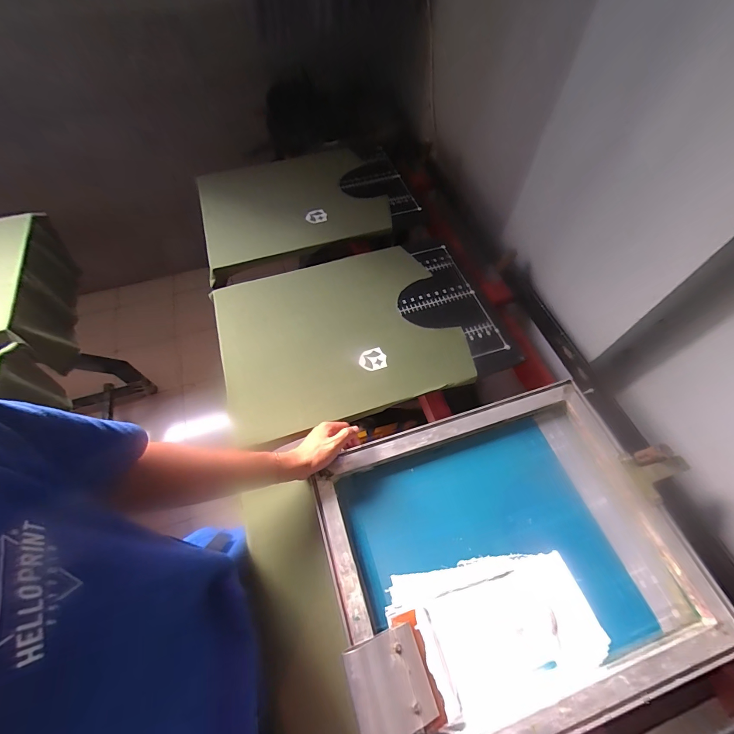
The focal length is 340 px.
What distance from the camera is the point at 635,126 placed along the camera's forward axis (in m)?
0.511

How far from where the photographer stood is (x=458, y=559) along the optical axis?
20.41 inches

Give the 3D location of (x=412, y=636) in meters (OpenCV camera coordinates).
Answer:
(0.062, 0.364, 0.456)

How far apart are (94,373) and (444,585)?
1.398m

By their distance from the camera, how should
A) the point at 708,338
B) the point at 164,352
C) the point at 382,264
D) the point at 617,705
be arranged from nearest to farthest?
the point at 617,705 → the point at 708,338 → the point at 382,264 → the point at 164,352

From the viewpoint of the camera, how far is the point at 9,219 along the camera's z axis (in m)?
0.856

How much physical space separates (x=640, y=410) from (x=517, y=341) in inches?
10.78

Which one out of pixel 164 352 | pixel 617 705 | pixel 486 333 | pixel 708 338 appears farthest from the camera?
pixel 164 352

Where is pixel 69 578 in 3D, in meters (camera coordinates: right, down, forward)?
(-0.191, 0.136, 0.217)

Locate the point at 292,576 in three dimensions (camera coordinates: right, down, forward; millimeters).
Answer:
(-115, 325, 525)

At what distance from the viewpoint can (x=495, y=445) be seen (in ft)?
1.984

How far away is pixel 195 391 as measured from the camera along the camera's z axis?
1548 millimetres

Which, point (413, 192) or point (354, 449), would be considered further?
point (413, 192)

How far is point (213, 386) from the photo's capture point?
1.560 meters

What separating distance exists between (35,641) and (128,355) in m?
1.729

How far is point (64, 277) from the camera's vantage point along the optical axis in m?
0.925

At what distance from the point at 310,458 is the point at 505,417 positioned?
34.9 cm

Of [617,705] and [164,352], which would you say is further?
[164,352]

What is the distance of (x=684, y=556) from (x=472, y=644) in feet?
1.122

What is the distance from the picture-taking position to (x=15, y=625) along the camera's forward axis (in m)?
0.182

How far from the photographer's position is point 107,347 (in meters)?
1.609

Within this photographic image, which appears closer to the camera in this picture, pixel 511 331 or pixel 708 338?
pixel 708 338

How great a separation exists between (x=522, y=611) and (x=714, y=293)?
0.535 m
